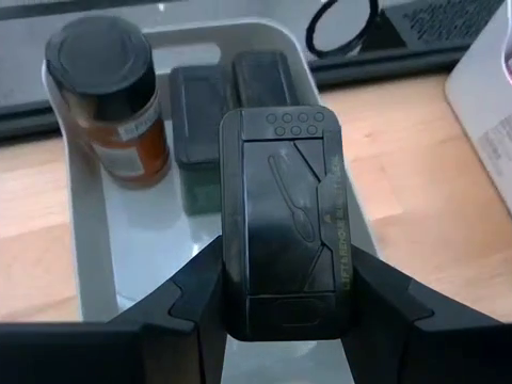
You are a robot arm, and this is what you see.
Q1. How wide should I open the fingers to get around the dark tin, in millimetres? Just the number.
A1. 30

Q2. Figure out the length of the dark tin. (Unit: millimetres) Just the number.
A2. 55

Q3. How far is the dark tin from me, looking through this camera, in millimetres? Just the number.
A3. 81

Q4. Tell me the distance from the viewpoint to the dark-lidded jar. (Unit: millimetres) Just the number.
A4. 144

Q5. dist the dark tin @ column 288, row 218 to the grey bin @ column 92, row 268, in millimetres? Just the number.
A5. 138

